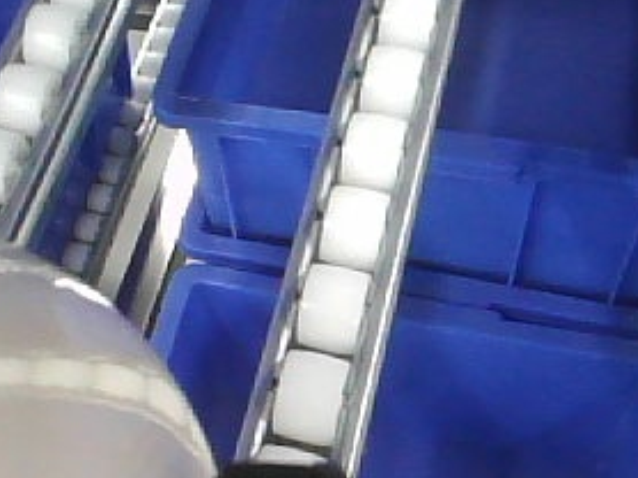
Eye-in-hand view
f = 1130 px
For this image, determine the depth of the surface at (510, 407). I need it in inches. 34.5 in or so.
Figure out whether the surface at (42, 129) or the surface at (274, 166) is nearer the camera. I'd say the surface at (42, 129).
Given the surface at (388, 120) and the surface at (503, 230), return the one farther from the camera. The surface at (503, 230), it's more distant.
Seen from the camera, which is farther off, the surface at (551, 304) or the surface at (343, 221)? The surface at (551, 304) is further.
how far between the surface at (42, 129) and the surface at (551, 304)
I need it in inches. approx 18.5 in
